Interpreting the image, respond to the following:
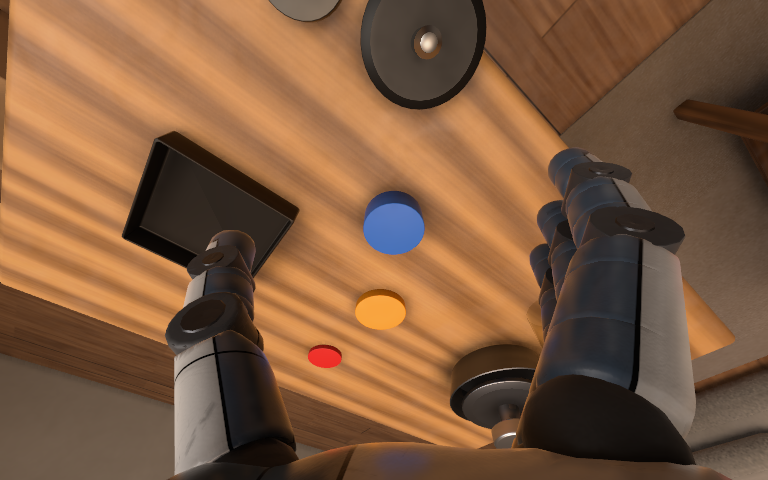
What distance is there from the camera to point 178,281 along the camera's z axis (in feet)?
1.289

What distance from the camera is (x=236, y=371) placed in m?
0.071

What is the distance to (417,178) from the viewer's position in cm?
30.7

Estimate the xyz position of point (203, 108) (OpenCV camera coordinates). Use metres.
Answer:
(-0.168, -0.122, 0.269)

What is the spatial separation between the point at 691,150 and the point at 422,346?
1337mm

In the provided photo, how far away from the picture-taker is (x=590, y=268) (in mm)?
59

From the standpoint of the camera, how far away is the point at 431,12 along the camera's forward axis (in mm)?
217

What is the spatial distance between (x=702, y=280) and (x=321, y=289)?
1.981m

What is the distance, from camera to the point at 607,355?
0.136ft

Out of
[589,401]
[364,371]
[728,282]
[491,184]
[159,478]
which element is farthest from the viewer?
[159,478]

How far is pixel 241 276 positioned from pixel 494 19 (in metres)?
1.084

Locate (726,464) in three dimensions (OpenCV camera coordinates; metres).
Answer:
(2.090, 1.370, 1.762)

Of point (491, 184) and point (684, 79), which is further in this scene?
point (684, 79)

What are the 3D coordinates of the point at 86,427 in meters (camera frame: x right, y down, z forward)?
(-1.917, 1.208, 1.861)

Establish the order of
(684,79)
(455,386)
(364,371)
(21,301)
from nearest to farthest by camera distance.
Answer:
(455,386) → (364,371) → (684,79) → (21,301)

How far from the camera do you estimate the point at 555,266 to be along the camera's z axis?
101 millimetres

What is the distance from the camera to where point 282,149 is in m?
0.290

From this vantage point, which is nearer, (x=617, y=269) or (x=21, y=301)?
(x=617, y=269)

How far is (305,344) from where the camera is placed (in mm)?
471

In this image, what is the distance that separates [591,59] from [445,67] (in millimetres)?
1018

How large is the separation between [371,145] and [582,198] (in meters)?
0.230

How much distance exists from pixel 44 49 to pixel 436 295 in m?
0.461

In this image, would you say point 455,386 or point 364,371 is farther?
point 364,371
